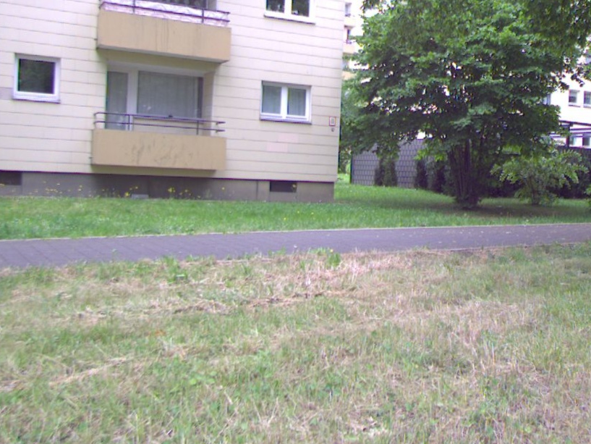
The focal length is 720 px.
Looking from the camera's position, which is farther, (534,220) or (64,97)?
(64,97)

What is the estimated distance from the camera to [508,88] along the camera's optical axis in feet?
52.2

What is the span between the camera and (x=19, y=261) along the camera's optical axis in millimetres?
7992

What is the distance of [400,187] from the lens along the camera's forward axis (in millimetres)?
24901

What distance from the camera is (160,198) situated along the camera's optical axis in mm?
17218

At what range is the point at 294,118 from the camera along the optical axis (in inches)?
766

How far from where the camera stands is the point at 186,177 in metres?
18.6

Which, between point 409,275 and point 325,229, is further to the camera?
point 325,229

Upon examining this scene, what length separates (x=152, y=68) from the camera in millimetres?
18892

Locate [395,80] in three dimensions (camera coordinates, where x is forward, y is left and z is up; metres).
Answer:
(18.86, -2.69, 3.63)

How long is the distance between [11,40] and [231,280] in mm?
12346

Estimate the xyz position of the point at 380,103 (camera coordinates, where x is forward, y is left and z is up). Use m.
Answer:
(20.62, -2.47, 3.33)

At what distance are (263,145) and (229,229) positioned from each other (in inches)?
307

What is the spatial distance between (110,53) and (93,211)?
5.00 m

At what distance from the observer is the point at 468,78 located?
62.9 ft

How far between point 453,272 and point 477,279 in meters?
0.74

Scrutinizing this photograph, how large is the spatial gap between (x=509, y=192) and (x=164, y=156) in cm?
1253

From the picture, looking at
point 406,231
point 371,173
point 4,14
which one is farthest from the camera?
point 371,173

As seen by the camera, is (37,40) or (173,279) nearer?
(173,279)

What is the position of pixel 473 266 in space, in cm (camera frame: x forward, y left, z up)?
(810, -205, -50)

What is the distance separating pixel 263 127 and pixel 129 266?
38.6 ft

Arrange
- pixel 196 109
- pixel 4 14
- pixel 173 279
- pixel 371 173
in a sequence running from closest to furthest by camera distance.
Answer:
pixel 173 279
pixel 4 14
pixel 196 109
pixel 371 173

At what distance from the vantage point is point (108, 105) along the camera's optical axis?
61.5 feet
